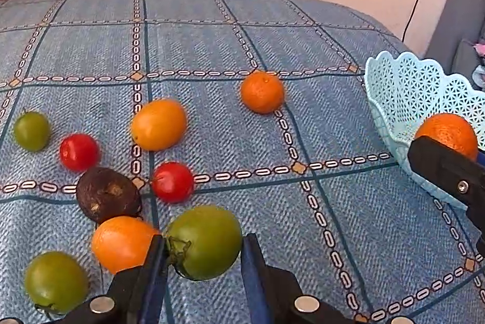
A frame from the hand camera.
The green tomato at [206, 237] sits 111 mm from the camera.
Relative to the camera, the light blue basket sits at a depth of 306 mm.
The green tomato at [206, 237] is roughly 28 mm across.
